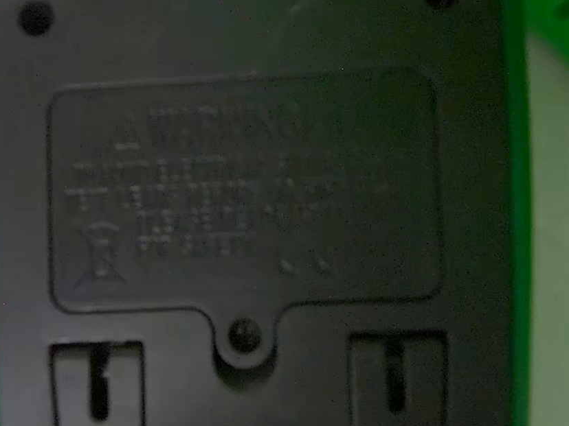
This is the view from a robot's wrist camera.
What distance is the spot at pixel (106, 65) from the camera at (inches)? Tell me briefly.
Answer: Relative to the camera, the spot at pixel (106, 65) sits at a depth of 2.8 in.
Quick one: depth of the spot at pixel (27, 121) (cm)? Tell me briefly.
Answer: The camera is separated from the spot at pixel (27, 121) by 6.8 cm.
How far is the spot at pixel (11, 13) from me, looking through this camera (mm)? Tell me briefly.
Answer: The z-distance from the camera to the spot at pixel (11, 13) is 73 mm.
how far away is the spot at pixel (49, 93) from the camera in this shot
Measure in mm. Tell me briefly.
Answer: In camera coordinates, the spot at pixel (49, 93) has a depth of 70 mm.
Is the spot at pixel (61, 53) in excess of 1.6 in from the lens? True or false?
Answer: True
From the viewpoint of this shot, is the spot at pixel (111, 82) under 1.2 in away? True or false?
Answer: False
